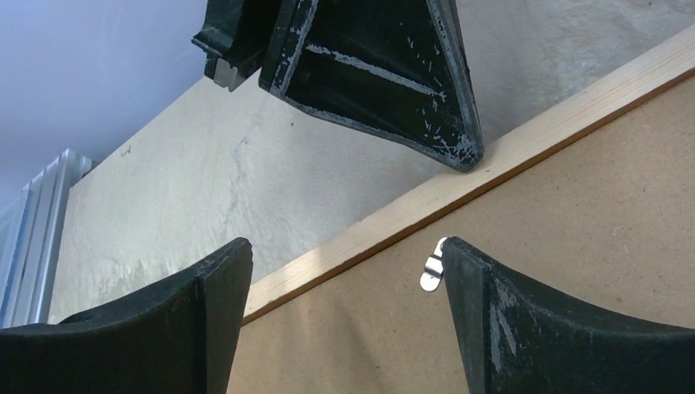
what depth is the spot at [237, 121] at That's 11.4 inches.
Estimate depth: the spot at [343, 277]. Its depth is about 7.1 inches.
Which of the spot at [317, 370] or the spot at [165, 131] is the shorter distance from the camera? The spot at [317, 370] is the nearer one.
